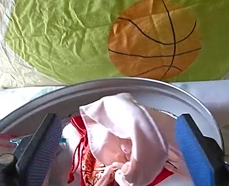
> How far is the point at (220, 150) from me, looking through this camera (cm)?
About 8.3 cm
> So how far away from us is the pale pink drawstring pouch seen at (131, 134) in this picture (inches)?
About 5.3 in
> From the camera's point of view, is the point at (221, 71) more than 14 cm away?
Yes
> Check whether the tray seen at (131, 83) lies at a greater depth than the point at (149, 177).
Yes
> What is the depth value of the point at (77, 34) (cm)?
About 33.2 cm
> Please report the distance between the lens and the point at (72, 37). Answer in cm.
About 33.8 cm
